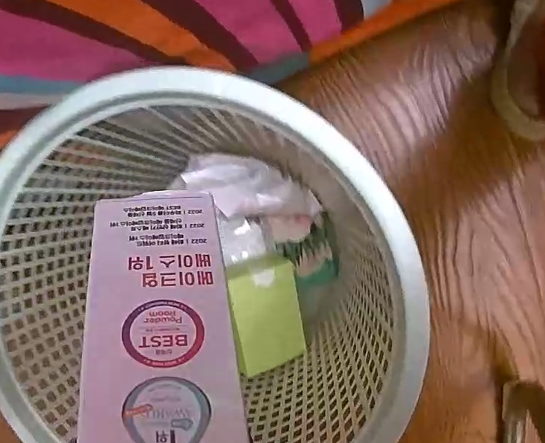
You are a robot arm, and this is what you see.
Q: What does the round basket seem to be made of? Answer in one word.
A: Plastic
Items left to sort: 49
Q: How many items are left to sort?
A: 49 items
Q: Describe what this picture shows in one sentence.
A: A pale plastic basket with latticed sides stands on a wood-grain surface beside a colourful striped cloth, holding a pink box with Korean text, a lime-green box and some crumpled wrappers.
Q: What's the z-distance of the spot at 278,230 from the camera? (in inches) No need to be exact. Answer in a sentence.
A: As far as I can tell, the spot at 278,230 is 15 in from the camera.
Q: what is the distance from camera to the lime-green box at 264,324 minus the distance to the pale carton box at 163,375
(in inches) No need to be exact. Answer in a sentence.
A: The distance from the camera to the lime-green box at 264,324 exceeds that to the pale carton box at 163,375 by 10 in.
